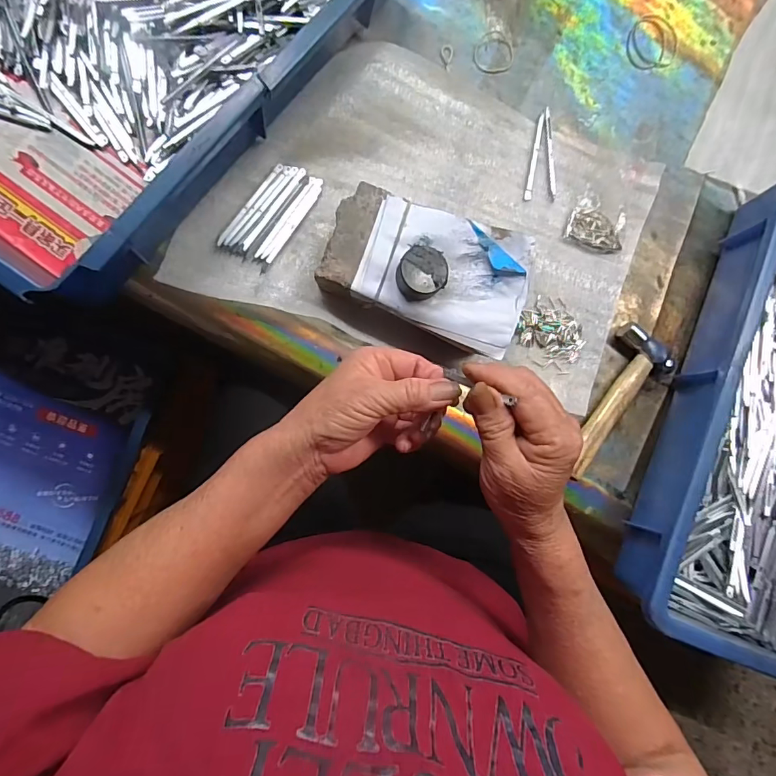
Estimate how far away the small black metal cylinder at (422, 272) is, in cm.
35.7
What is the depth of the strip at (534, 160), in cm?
43.5
